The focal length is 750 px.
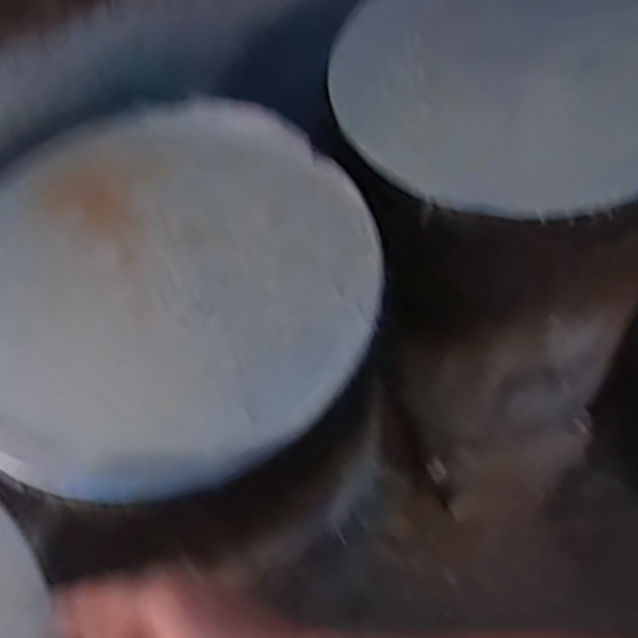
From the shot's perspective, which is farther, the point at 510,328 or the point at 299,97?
the point at 299,97

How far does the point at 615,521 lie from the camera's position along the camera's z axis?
4.491 ft

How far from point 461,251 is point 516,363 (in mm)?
236

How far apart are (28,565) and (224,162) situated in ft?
1.237

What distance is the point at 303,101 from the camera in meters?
1.018

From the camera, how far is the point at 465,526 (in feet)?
4.447

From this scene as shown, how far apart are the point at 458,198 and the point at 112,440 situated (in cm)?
36.4

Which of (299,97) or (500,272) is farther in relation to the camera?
(299,97)

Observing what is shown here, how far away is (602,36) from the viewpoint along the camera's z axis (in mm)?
784

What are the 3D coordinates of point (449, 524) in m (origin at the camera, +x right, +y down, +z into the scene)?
(0.234, 0.370, 1.356)

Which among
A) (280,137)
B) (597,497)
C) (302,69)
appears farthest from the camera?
(597,497)

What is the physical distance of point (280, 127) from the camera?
70.2cm

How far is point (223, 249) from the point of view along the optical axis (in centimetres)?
65.6

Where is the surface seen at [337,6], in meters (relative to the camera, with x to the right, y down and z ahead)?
(0.024, -0.407, 0.992)

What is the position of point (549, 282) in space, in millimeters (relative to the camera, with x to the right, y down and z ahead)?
(229, -37, 754)

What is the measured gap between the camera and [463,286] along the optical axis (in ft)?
2.506

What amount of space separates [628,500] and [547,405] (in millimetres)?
435

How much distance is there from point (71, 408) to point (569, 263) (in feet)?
1.557

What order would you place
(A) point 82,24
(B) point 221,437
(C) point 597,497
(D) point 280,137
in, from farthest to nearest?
1. (C) point 597,497
2. (A) point 82,24
3. (D) point 280,137
4. (B) point 221,437

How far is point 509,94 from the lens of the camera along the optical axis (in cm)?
77.4

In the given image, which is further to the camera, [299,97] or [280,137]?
[299,97]

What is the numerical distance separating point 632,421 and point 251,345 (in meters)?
0.902

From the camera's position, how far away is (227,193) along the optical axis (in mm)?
676
